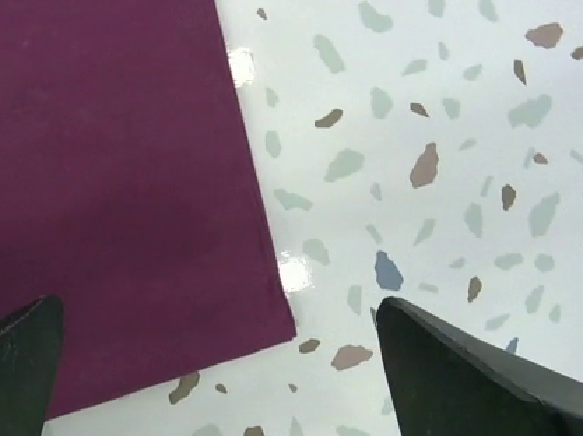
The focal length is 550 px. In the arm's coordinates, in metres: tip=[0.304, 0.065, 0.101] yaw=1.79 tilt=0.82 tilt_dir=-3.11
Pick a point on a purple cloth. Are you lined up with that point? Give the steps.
Purple cloth: pixel (4, 119)
Spot straight below the gripper: (181, 273)
Offset right in the picture ≈ -0.070 m
Offset up in the picture ≈ 0.062 m
Picture right, in the arm's axes = (cos(yaw), sin(yaw)) = (cos(1.79), sin(1.79)) = (-0.217, 0.976)
Picture up, in the arm's axes = (-sin(yaw), cos(yaw)) = (-0.976, -0.217)
Move = offset right · picture right + offset up · picture up = -0.070 · (-0.217, 0.976) + 0.062 · (-0.976, -0.217) = (-0.045, -0.082) m
Goal = tip + move = (0.304, 0.065) + (-0.045, -0.082) = (0.259, -0.017) m
Length of the move = √((-0.045)² + (-0.082)²) = 0.094 m
Lined up (within 0.02 m)? 0.094 ≥ 0.02, so no
